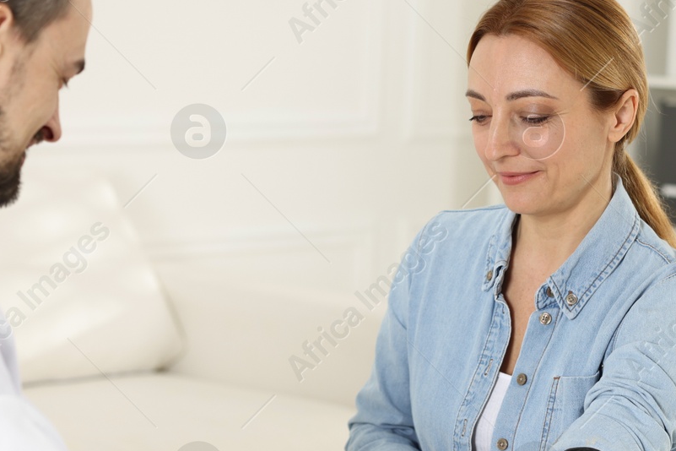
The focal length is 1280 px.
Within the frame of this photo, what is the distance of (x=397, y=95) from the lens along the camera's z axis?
4330mm

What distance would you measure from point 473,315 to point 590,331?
7.4 inches

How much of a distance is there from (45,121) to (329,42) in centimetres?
294

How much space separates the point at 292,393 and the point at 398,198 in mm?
1353

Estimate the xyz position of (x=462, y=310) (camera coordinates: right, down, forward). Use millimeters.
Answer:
(176, 120, 1802)

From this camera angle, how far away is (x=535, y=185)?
173 centimetres

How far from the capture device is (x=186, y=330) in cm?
337

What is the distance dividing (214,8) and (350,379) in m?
1.32

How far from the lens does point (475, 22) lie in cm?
464

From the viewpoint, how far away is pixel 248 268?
3.92 meters

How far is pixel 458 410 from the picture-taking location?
1.74 metres

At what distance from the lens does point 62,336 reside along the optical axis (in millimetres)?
3061

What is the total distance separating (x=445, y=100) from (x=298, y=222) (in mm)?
789

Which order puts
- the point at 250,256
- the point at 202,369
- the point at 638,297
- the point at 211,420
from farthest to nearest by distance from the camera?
the point at 250,256 > the point at 202,369 > the point at 211,420 > the point at 638,297

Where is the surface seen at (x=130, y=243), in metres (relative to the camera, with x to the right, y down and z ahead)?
(-0.54, 0.05, 3.35)

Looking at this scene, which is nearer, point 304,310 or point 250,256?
point 304,310

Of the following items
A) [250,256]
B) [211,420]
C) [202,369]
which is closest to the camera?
[211,420]

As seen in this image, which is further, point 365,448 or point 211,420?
point 211,420

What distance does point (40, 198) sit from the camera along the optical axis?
3.19 m

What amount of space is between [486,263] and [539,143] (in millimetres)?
202

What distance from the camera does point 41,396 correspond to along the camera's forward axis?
2.93 m

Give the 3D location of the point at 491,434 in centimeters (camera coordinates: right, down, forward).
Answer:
(21, 28, 170)

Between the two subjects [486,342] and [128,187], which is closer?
[486,342]
